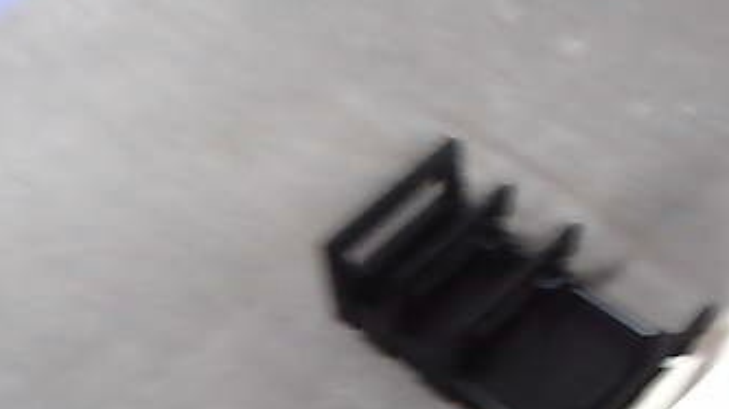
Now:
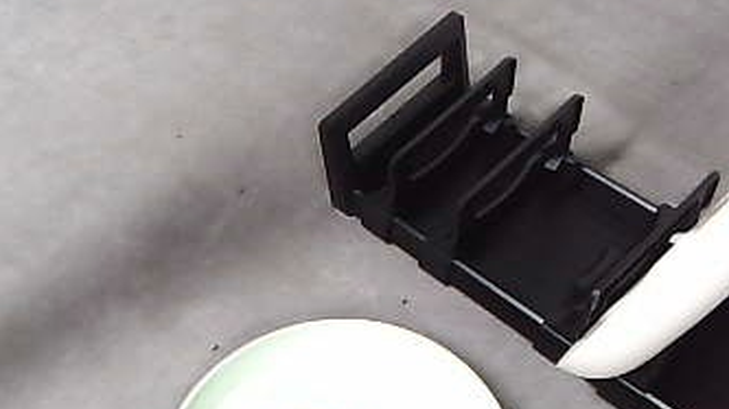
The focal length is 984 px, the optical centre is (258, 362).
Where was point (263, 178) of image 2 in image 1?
[268, 289]
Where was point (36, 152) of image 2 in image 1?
[44, 258]
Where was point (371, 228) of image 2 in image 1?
[374, 340]
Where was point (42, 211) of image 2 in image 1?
[50, 318]
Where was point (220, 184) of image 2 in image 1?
[225, 295]
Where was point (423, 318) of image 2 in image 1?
out of view
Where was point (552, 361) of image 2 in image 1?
out of view
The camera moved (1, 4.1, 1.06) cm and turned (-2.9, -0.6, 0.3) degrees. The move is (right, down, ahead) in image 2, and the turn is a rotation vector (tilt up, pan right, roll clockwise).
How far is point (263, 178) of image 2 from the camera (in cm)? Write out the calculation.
Match in image 1: (268, 289)
Lens distortion: small
With the camera's turn undone = (268, 289) rotated by (2.9, 0.6, -0.3) degrees = (278, 239)
Shift in y = 239 - 178 = 61 px
Pixels from centre = 239 - 362 = -123 px
Depth = (focal length · move down - pixels from centre · move ahead) / shift = (984 · 4.1 - (-123) · 1.06) / 61 = (4034.4 - (-130.38)) / 61 = 4164.78 / 61 = 68.3 cm
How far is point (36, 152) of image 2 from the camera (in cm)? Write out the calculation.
Match in image 1: (44, 258)
Lens distortion: small
With the camera's turn undone = (44, 258) rotated by (2.9, 0.6, -0.3) degrees = (53, 209)
Shift in y = 209 - 152 = 57 px
Pixels from centre = 209 - 362 = -153 px
Depth = (focal length · move down - pixels from centre · move ahead) / shift = (984 · 4.1 - (-153) · 1.06) / 57 = (4034.4 - (-162.18)) / 57 = 4196.58 / 57 = 73.6 cm
